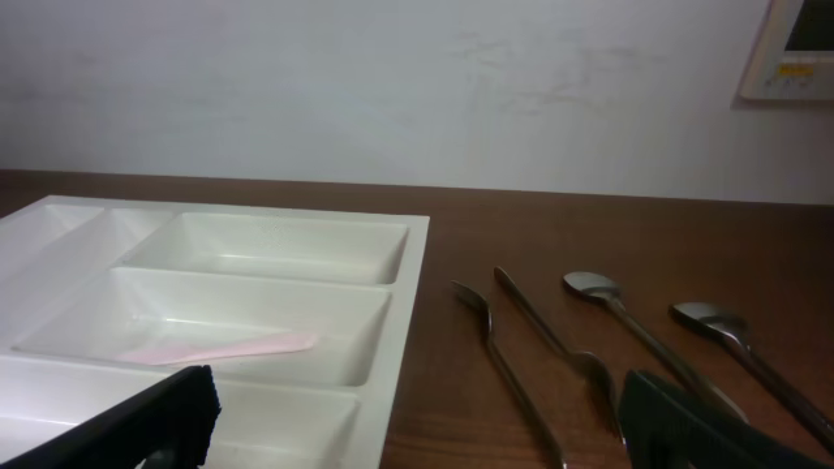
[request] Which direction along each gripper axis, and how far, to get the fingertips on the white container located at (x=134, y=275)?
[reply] 23.8 cm to the left, then 10.9 cm down, then 23.5 cm forward
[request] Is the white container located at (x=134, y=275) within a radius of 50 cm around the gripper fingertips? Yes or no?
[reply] yes
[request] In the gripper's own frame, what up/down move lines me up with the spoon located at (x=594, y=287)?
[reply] 14.3 cm down
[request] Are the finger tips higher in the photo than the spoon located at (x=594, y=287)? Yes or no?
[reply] no
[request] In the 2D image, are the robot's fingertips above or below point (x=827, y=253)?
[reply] below
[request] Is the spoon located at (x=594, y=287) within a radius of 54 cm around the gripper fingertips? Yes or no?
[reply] yes
